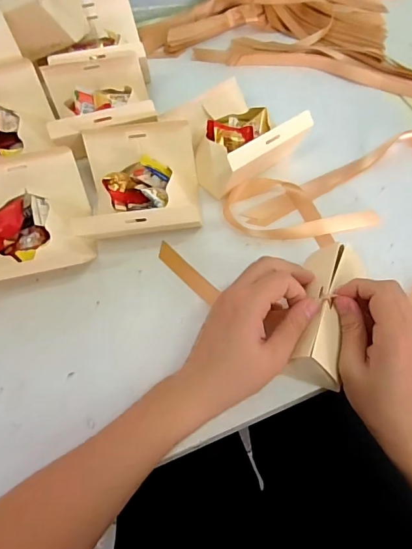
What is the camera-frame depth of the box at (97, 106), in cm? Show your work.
Edges: (46, 126), (154, 106)
True size across the line of sight ≈ 14.2 cm
Apparent size = √((154 − 46)² + (126 − 106)²) = 110 px
Focal length ≈ 410 px
Distance = focal length × true size / apparent size = 410 × 14.2 / 110 = 52.9 cm
